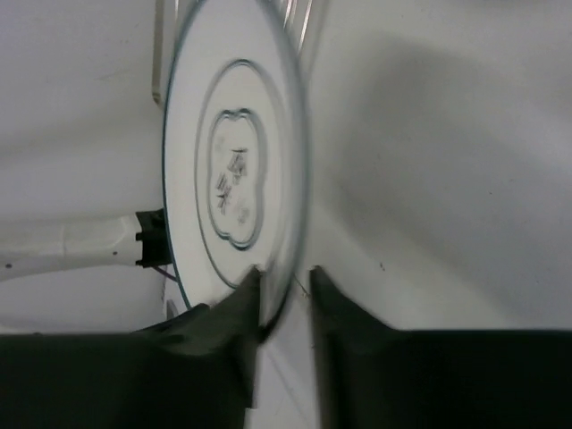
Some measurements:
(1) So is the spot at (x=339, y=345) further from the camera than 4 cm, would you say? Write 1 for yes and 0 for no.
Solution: 1
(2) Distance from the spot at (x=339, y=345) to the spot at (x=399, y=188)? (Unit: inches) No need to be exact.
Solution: 11
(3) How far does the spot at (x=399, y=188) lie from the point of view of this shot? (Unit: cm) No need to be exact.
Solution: 32
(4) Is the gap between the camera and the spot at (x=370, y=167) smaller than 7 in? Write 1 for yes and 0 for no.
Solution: 0
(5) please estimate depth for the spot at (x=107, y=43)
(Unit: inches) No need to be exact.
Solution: 27
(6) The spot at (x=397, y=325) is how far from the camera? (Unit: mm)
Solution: 337
